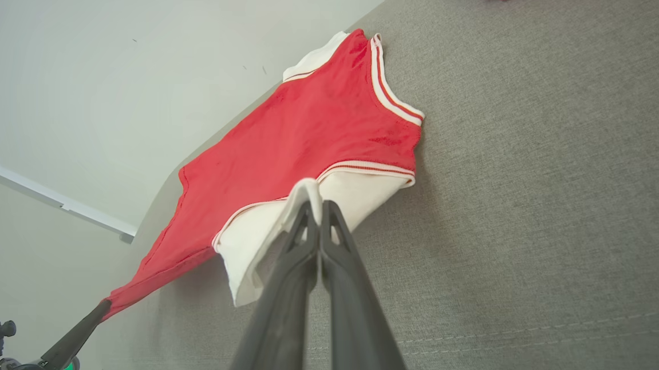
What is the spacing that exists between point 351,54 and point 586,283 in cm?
31.6

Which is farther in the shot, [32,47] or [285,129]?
[32,47]

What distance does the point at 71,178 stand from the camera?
1.001 meters

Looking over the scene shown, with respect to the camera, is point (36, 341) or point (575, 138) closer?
point (575, 138)

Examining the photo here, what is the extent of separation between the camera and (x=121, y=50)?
0.655 meters

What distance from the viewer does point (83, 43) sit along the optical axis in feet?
2.120

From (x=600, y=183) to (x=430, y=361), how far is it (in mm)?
130

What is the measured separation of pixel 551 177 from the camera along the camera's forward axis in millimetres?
153

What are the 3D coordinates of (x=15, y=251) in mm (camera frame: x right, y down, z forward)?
(-1127, 236, 937)

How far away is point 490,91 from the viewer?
204 millimetres

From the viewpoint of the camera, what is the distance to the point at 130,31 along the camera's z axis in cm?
62.5

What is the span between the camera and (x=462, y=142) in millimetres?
198

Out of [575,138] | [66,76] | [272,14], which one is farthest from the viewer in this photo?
[66,76]

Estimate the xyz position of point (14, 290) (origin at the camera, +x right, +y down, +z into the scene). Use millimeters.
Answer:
(-1127, 375, 921)

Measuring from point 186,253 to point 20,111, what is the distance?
3.075 feet

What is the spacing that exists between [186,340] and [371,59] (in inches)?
15.68

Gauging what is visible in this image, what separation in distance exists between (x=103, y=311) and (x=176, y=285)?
9.6 centimetres

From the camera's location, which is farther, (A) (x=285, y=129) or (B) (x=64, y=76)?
(B) (x=64, y=76)

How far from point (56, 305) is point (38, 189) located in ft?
1.455

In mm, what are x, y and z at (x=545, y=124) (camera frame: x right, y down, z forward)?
(129, -36, 168)

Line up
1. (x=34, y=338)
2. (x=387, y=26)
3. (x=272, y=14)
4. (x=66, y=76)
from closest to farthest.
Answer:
(x=387, y=26)
(x=272, y=14)
(x=66, y=76)
(x=34, y=338)

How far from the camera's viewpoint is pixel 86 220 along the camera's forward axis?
3.617 feet

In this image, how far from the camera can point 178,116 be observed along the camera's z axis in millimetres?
779
